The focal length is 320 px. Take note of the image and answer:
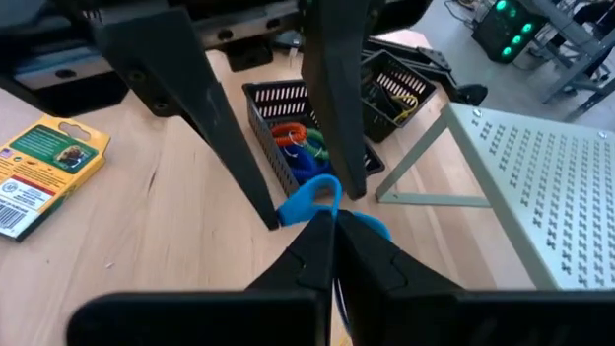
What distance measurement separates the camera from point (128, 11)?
94 millimetres

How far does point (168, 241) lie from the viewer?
28.6 centimetres

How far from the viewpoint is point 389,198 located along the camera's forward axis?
398mm

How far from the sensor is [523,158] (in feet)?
0.866

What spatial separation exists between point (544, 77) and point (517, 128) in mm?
3725

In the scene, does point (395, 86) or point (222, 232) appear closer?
point (222, 232)

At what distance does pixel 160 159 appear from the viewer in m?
0.333

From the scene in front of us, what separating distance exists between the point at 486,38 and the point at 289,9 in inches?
147.25

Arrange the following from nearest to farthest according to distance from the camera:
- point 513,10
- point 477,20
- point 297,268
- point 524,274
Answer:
point 297,268, point 524,274, point 513,10, point 477,20

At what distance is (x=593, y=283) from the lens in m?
0.199

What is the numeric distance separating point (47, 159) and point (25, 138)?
3.1 cm

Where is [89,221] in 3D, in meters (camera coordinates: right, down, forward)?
(-0.189, 0.042, 0.275)

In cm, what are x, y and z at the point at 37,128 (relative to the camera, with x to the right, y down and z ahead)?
(-25.4, -4.2, 29.7)

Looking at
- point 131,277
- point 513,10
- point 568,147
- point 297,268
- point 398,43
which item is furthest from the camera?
point 513,10

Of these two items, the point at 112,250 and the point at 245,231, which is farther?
the point at 245,231

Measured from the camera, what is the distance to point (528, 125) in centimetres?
30.3

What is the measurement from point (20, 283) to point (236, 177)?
0.242 metres

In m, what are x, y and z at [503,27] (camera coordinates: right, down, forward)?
(1.853, -1.381, 2.998)

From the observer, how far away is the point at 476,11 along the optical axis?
3.562m

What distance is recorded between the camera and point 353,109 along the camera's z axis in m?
0.113

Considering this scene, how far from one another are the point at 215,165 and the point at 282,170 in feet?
0.252

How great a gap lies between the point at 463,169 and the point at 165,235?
0.418 metres

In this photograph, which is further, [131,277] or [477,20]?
[477,20]
